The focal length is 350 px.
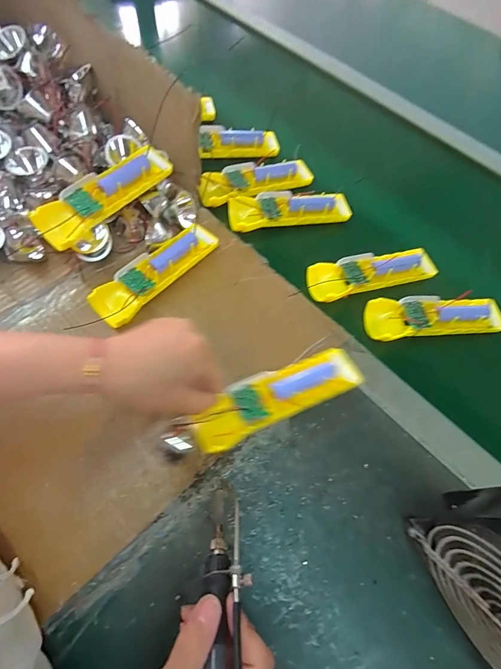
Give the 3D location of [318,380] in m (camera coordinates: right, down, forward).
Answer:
(0.063, 0.044, 0.320)

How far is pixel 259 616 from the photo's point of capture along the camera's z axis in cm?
27.2

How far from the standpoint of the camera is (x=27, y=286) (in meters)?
0.379

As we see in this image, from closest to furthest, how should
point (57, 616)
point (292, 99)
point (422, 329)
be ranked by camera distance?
point (57, 616) → point (422, 329) → point (292, 99)

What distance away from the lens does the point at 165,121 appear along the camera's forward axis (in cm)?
39.0

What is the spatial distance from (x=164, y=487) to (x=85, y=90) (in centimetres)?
47.3

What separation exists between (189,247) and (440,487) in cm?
35.8

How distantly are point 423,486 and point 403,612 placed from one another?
0.346 feet

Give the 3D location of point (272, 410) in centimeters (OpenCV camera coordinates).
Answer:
(2.0, 6.9, 30.2)

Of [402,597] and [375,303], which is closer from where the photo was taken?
[402,597]

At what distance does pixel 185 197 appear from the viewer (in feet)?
1.391

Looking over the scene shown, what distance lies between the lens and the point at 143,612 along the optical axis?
0.267 m

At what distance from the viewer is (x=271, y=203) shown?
0.456 m

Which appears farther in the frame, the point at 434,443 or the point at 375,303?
the point at 375,303

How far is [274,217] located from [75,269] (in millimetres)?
249

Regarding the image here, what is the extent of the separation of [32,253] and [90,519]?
11.14 inches

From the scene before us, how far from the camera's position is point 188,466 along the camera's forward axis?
1.041 ft

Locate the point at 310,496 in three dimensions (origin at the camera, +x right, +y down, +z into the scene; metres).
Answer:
(0.056, 0.154, 0.317)

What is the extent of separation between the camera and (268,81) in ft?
2.235

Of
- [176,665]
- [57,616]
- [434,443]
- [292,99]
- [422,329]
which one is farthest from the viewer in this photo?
[292,99]

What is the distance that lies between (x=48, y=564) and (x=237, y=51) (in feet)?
2.752

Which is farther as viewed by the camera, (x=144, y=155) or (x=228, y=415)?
(x=144, y=155)

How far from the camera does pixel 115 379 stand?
0.785ft
